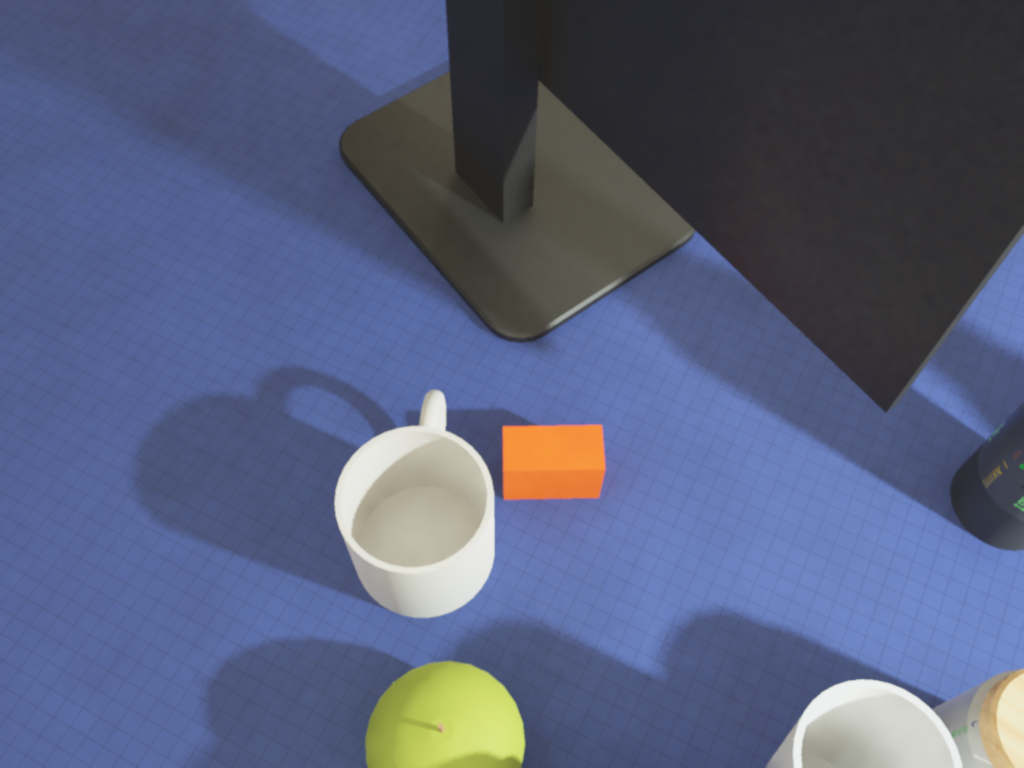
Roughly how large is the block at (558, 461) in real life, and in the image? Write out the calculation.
Physical span ≈ 5.6 cm
Edge pixels: (503, 463), (604, 461)
Apparent span = √((604 - 503)² + (463 - 461)²) = 101 px
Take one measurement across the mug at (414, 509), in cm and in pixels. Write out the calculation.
Physical span ≈ 10.5 cm
Edge pixels: (372, 439), (469, 599)
Apparent span = √((469 - 372)² + (599 - 439)²) = 187 px
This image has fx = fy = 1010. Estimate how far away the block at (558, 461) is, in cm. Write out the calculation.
Distance from the camera = focal length × physical span / apparent span = 1010 × 5.6 / 101 = 56.0 cm
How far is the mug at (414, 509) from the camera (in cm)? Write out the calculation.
Distance from the camera = focal length × physical span / apparent span = 1010 × 10.5 / 187 = 56.7 cm
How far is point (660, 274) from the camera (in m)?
0.667
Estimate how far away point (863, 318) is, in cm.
45.7
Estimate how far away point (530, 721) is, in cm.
52.9
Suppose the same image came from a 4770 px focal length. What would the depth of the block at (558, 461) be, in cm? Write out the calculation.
Distance from the camera = focal length × physical span / apparent span = 4770 × 5.6 / 101 = 264.5 cm
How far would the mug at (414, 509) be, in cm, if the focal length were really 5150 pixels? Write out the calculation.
Distance from the camera = focal length × physical span / apparent span = 5150 × 10.5 / 187 = 289.2 cm
